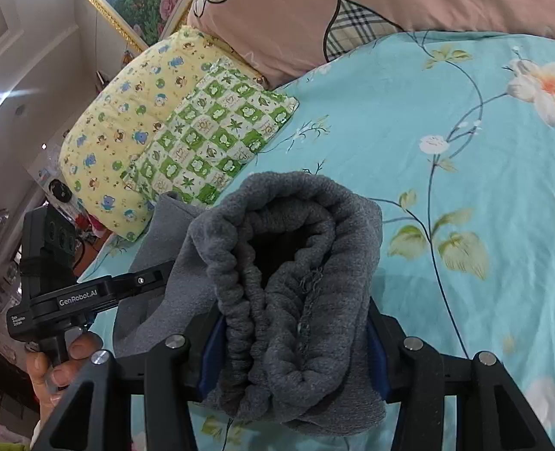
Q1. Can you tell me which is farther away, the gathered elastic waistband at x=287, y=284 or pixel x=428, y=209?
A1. Looks like pixel x=428, y=209.

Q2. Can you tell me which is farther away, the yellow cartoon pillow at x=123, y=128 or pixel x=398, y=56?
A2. Looks like the yellow cartoon pillow at x=123, y=128.

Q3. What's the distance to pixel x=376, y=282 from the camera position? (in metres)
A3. Roughly 0.191 metres from the viewpoint.

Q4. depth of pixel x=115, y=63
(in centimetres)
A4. The depth is 153.5 centimetres.

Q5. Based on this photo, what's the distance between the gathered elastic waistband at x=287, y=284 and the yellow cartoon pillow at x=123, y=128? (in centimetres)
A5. Just about 61.3 centimetres.

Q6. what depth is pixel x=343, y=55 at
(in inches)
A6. I'd estimate 15.5 inches.

